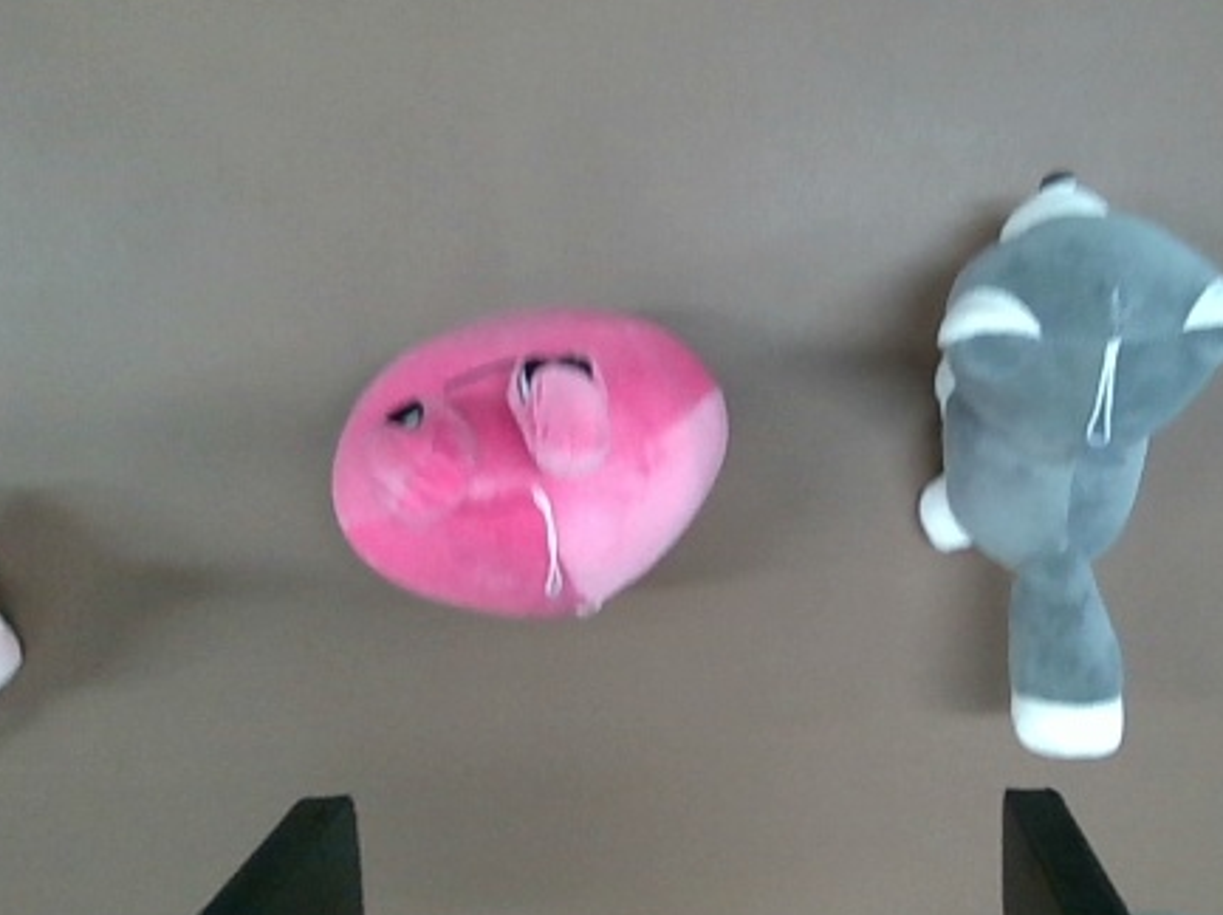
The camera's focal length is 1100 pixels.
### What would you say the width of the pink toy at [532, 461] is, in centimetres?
17.7 cm.

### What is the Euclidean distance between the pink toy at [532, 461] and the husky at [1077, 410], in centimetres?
22.9 cm.

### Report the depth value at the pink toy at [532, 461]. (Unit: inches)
17.5 in.

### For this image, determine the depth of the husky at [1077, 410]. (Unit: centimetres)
46.4 cm.

